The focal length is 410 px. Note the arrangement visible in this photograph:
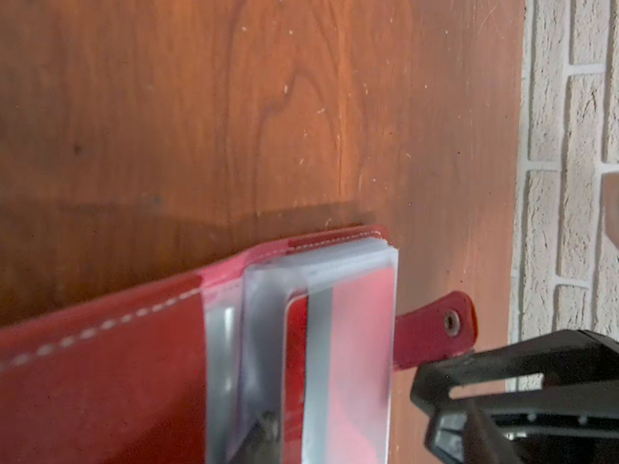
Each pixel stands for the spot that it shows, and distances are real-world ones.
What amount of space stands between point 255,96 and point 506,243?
437mm

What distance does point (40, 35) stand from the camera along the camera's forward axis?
0.068 metres

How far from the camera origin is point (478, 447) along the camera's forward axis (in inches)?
3.07

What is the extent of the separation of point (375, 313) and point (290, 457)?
0.044 m

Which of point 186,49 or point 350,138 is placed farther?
point 350,138

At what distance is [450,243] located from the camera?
26.7 cm

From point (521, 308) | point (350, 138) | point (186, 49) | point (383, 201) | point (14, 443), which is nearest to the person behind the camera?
point (14, 443)

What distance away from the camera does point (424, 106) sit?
205mm

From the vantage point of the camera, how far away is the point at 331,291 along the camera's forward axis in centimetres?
11.2

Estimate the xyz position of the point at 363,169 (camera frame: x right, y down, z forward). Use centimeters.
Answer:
(2.2, -2.3, 15.7)

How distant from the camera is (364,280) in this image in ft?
0.406

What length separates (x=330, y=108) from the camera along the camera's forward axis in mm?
134

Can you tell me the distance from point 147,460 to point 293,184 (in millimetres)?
69

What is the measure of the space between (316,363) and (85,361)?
5.3cm

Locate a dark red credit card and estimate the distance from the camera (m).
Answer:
(357,370), 0.125 m

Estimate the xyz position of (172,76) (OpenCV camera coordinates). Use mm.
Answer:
(-27, -30, 87)

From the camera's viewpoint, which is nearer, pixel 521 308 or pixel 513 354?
pixel 513 354

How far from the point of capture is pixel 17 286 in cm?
7.1
